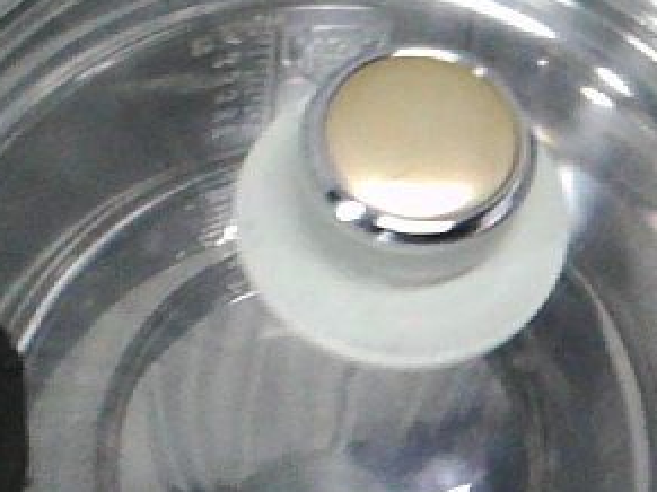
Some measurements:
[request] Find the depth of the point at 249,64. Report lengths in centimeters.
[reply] About 33.1 cm from the camera.
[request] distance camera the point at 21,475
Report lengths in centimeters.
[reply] The point at 21,475 sits about 10.4 cm away.
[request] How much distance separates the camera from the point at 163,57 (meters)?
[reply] Approximately 0.317 m.
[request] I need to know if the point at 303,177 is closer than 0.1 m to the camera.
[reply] no
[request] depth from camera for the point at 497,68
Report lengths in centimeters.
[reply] It's 32.4 cm away.
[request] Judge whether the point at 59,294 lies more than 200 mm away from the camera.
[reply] yes
